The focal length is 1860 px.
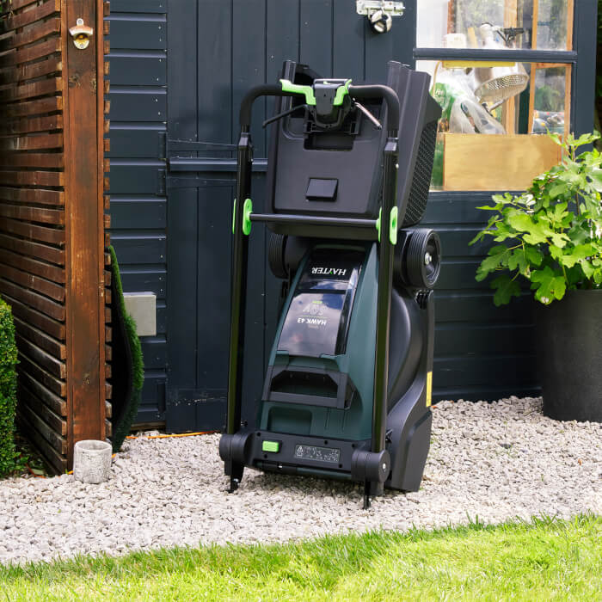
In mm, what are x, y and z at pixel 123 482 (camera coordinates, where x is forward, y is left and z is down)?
(6993, 667, 683)

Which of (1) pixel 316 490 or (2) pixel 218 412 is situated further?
(2) pixel 218 412

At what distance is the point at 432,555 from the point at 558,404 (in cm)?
362

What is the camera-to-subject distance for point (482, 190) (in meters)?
9.49

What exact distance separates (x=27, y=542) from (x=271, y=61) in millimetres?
3317

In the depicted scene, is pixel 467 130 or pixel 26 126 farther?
pixel 467 130

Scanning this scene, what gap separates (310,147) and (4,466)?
5.66 feet

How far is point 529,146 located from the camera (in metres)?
9.60

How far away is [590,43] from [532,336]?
1.56 metres

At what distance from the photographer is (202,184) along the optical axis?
8.37 metres

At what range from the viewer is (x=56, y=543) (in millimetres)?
5803

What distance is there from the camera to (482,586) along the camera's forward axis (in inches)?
202

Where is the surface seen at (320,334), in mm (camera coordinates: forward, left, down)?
(6597, -69, 117)

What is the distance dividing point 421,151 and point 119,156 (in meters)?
1.76

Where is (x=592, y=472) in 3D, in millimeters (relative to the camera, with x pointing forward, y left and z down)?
(7545, -1180, 695)

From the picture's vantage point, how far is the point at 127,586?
5.05 meters

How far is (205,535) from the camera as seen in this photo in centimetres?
596

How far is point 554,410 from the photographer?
29.8 feet

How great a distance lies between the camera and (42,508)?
252 inches

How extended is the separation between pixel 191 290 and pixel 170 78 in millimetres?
972

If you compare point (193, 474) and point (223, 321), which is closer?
point (193, 474)
